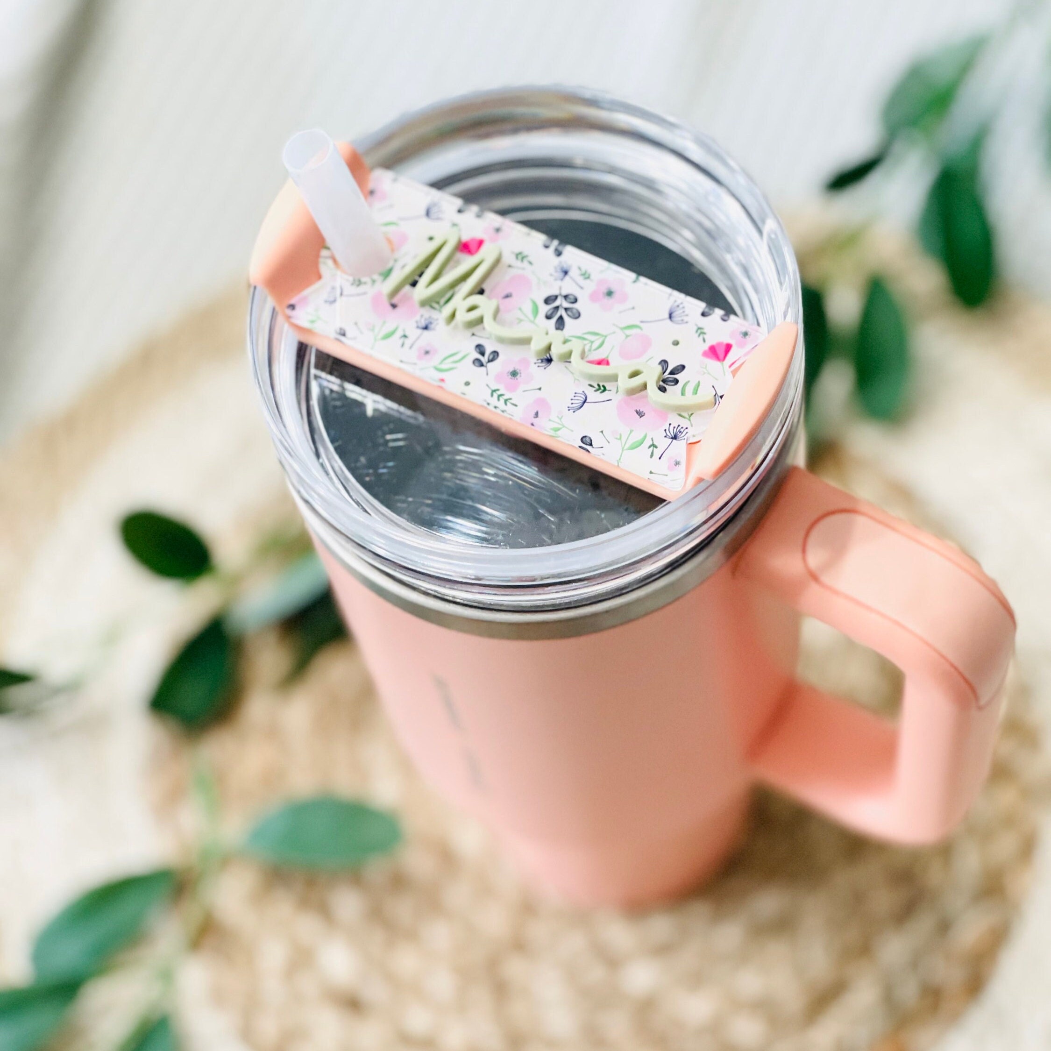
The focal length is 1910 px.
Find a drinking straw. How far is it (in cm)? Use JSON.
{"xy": [337, 203], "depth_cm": 35.7}
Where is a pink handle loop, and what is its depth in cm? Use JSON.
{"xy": [911, 635], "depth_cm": 34.7}
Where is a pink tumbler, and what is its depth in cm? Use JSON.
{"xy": [615, 581], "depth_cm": 34.8}
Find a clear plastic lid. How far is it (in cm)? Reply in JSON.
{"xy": [465, 464], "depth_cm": 36.5}
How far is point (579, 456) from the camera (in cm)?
34.9
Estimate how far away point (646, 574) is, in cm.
35.0
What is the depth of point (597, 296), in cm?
36.4
